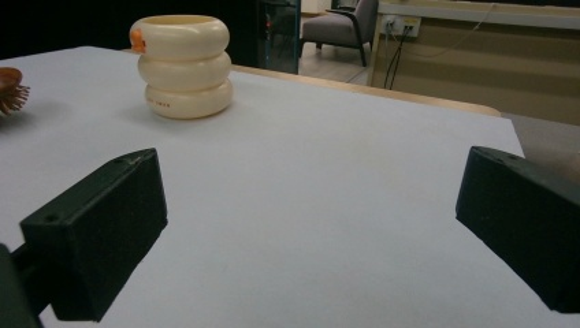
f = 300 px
camera to the spot at (437, 118) distance pls
Answer in centimetres. Round it. Number only.
=> 36
So how far away from us is the spot at (315, 67) in this picture (centimetres)? Round it. Number only.
=> 326
How far does the spot at (460, 276) lie from the point of view of this shot (centimetres)? Round it. Number only.
=> 17
Depth estimate for the spot at (147, 127), please. Answer in centimetres. Round it. Number only.
=> 32
